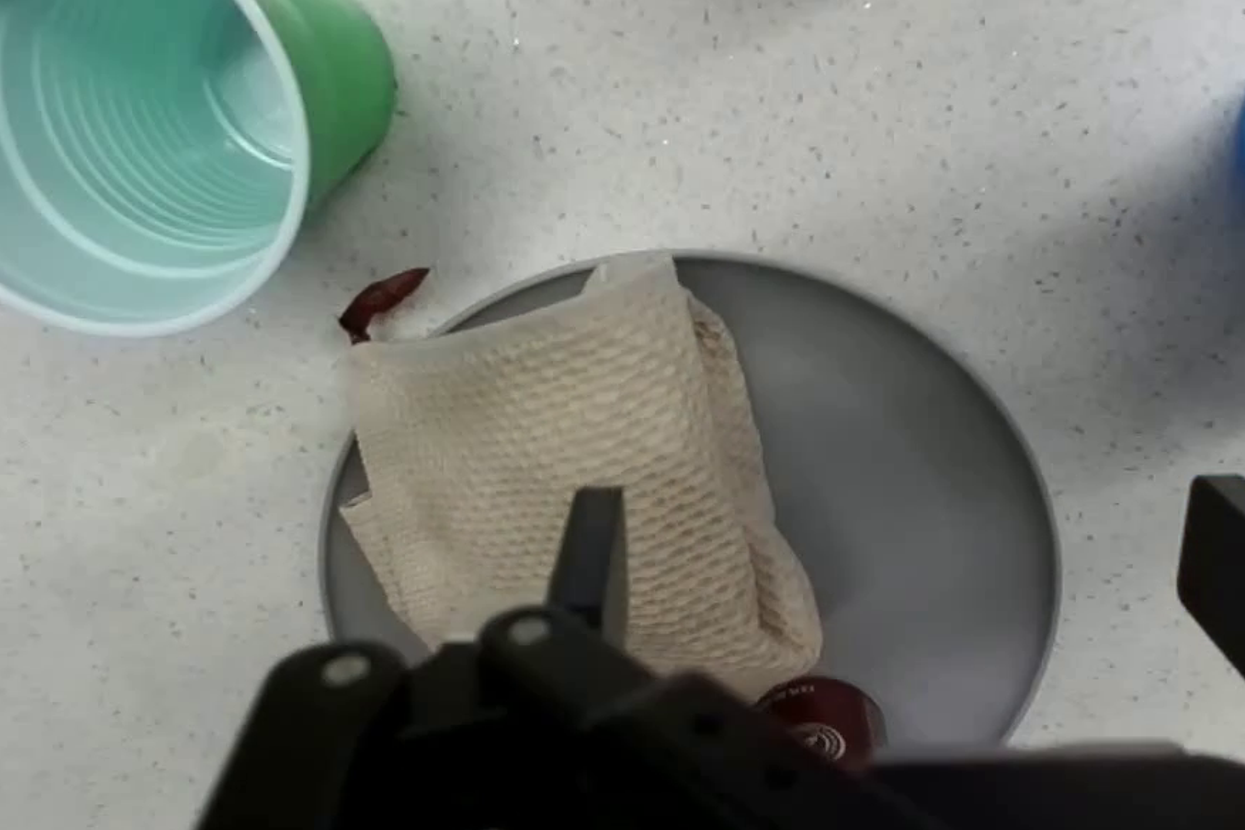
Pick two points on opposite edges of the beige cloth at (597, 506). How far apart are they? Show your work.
True span ≈ 14.1 cm
Endpoints: (378, 576), (760, 455)
Span in the image = sqrt((760 - 378)^2 + (576 - 455)^2) = 401 px
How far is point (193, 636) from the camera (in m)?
0.405
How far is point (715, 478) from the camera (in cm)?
28.7
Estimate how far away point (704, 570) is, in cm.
28.7
